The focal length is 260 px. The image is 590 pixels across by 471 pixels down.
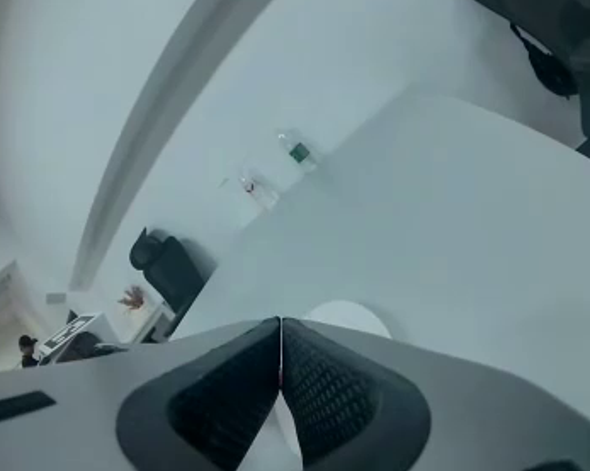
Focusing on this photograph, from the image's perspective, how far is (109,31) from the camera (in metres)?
0.682

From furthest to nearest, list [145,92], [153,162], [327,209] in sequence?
[153,162] → [145,92] → [327,209]

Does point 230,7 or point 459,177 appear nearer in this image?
point 459,177

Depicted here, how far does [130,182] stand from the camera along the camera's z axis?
1.254m

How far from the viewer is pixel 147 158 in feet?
3.753

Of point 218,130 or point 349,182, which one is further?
point 218,130

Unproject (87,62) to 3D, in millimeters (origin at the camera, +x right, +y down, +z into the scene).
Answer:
(-912, -730, 768)

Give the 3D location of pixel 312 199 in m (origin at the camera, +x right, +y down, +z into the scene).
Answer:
(0.047, -0.097, 0.694)

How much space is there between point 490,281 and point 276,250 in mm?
489

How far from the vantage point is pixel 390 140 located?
0.543 metres

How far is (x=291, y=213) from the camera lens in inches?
29.99

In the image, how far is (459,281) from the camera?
191 millimetres

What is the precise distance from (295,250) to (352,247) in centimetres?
18.2

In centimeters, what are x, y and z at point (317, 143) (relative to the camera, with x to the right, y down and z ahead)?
(8.9, -35.7, 95.8)

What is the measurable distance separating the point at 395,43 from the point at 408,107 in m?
0.326

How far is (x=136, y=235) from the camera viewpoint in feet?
4.905

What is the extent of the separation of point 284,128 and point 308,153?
0.140m

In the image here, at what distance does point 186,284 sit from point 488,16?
1.851m

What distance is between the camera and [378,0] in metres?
0.619

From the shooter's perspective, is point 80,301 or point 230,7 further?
point 80,301

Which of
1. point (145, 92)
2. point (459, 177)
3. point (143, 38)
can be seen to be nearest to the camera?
point (459, 177)

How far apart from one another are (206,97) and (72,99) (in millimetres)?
726

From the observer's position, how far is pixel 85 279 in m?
2.048
